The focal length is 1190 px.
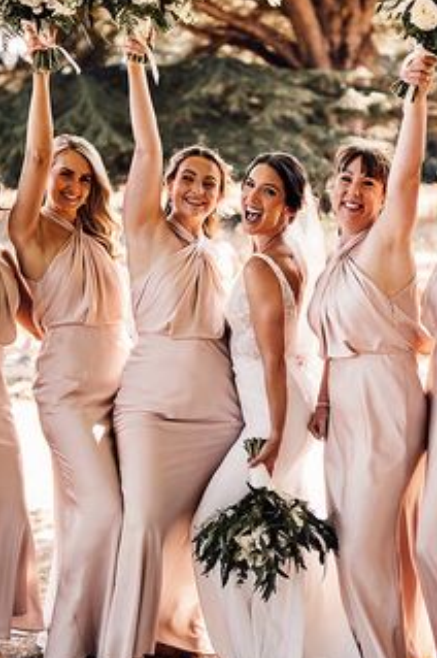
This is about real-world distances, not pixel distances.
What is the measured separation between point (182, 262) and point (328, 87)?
47.0ft

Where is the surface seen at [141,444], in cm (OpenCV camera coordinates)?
(-36, 54, 553)

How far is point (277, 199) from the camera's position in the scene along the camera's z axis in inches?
220

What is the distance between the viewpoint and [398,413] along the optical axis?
5.33 m

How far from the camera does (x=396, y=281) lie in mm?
5347

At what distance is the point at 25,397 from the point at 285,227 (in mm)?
8451

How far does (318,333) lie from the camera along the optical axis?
551 centimetres

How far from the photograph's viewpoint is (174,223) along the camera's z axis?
5.78 metres

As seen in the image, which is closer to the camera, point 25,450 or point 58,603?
point 58,603

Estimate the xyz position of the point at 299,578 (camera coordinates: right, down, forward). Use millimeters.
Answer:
(364, 1114, 5283)

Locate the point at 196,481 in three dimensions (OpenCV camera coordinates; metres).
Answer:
(-0.10, 0.72, 5.58)

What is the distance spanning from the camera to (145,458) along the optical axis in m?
5.50

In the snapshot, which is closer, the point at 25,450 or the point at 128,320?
the point at 128,320

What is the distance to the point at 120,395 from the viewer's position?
568 centimetres

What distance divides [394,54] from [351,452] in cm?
2114

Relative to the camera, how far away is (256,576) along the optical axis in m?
5.16

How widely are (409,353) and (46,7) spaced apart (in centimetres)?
239

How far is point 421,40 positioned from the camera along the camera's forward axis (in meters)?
5.23

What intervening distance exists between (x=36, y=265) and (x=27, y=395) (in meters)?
8.05

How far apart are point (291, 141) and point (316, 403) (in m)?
13.4

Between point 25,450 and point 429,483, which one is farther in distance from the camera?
point 25,450
